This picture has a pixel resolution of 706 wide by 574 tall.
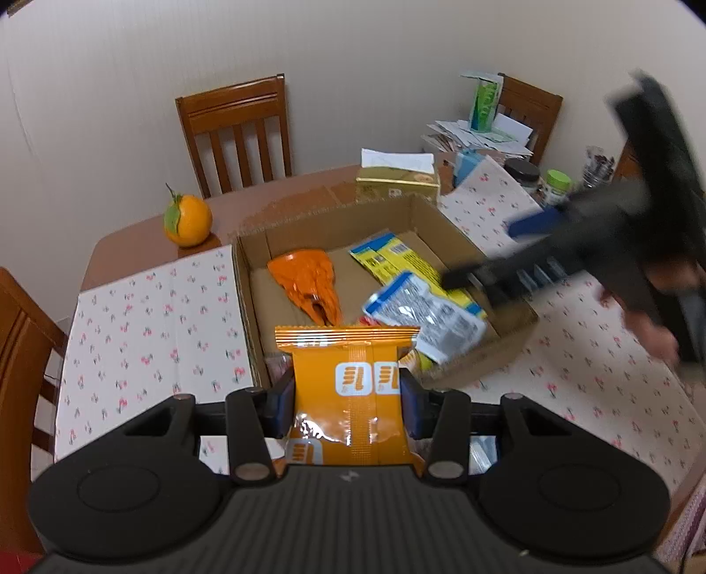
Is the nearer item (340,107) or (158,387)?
(158,387)

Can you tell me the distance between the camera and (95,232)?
105.6cm

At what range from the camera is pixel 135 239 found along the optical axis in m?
0.506

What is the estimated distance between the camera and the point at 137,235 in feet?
1.686

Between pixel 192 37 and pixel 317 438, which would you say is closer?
pixel 317 438

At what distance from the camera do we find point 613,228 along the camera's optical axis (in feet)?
0.375

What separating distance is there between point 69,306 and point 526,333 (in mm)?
1826

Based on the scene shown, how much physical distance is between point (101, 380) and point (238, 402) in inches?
14.05

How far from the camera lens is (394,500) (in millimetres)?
52

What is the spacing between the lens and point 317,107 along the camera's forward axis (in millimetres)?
1117

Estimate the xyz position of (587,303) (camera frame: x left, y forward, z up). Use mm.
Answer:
(-338, 378, -11)

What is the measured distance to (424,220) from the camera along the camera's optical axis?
0.429 meters

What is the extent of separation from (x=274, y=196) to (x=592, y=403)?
0.587 meters

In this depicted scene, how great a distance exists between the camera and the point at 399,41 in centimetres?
100.4

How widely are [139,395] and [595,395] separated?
0.515 meters

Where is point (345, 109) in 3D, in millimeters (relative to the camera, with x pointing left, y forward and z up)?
(15, 1157, 740)

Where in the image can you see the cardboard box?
[475, 254]

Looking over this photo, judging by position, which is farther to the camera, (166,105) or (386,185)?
(166,105)
